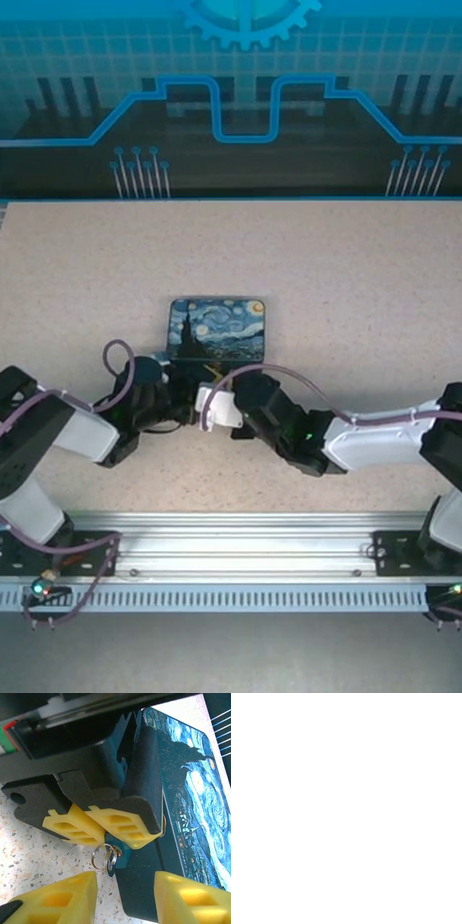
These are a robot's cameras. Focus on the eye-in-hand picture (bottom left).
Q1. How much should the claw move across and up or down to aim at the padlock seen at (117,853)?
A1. left: 5 mm, then up: 3 mm

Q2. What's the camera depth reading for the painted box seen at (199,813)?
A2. 160 mm

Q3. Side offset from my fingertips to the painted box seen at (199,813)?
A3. right: 63 mm

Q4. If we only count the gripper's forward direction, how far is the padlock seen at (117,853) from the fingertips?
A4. 17 mm

